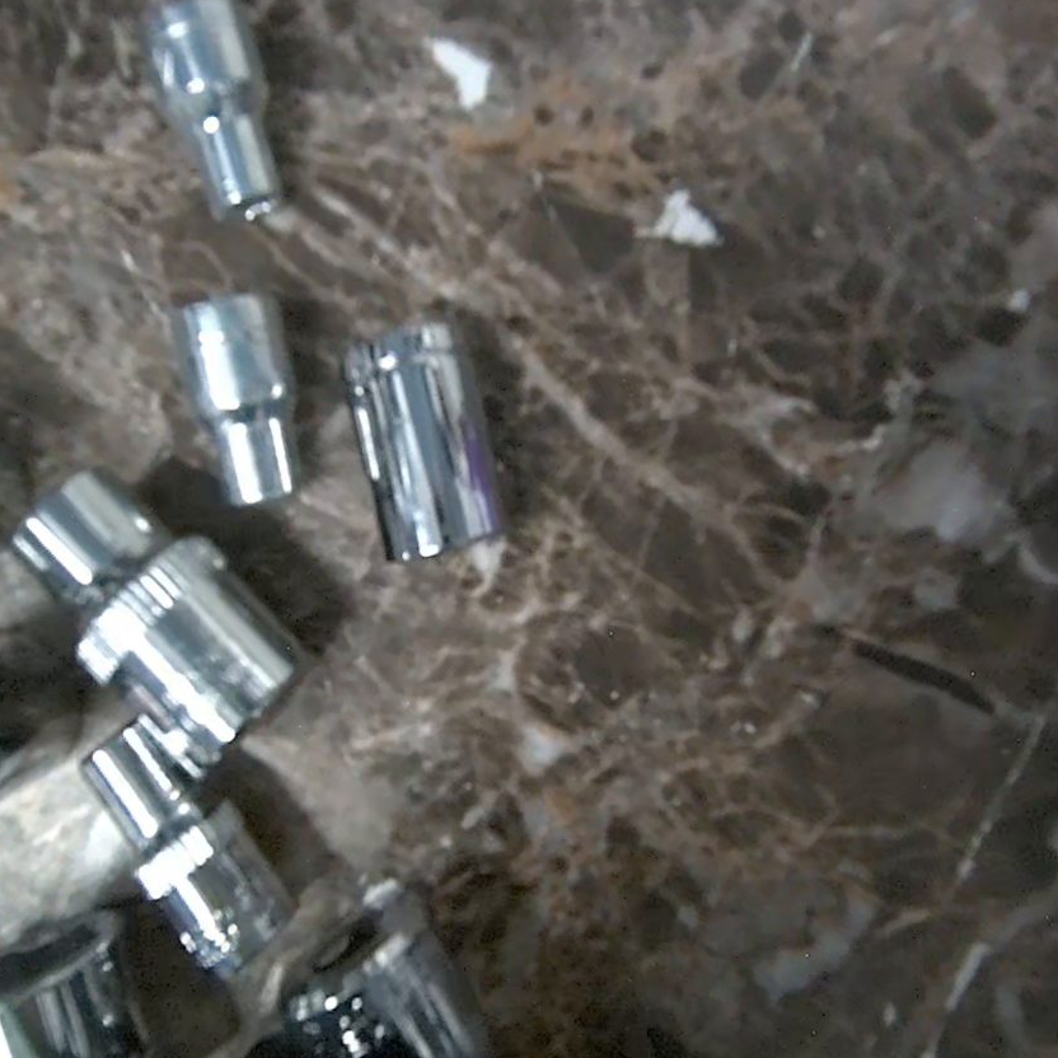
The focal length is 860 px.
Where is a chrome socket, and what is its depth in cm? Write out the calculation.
Position in the image: (434, 419)
Edge pixels: (361, 454), (485, 426)
Size in pixels = √((485 - 361)² + (454 - 426)²) = 127 px
Real size ≈ 1.2 cm
Distance = focal length · real size / size in pixels = 860 · 1.2 / 127 = 8.1 cm
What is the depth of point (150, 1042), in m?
0.087
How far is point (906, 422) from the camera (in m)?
0.094
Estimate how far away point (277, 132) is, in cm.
9.4
